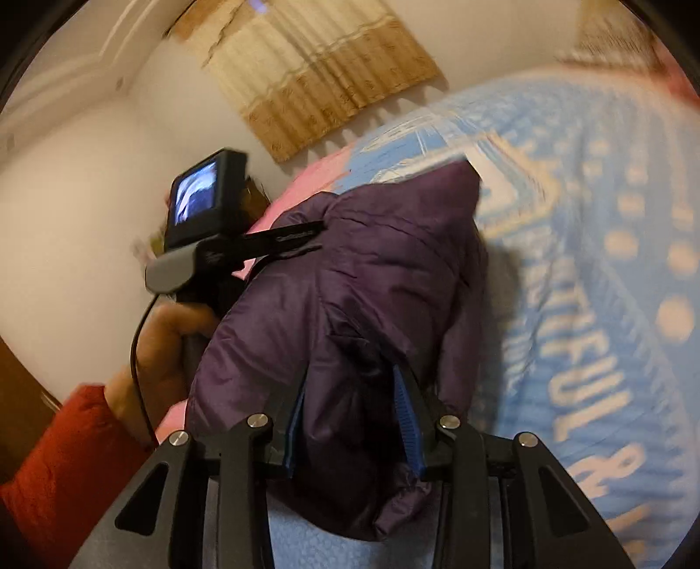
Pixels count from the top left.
the surface at (481,491) depth estimate:
4.6 centimeters
excess range of the surface at (154,180) relative to the surface at (358,167):
109.7 centimeters
distance camera to the surface at (260,208):
209.0 centimeters
the surface at (410,317) z distance from camera:
11.1 centimeters
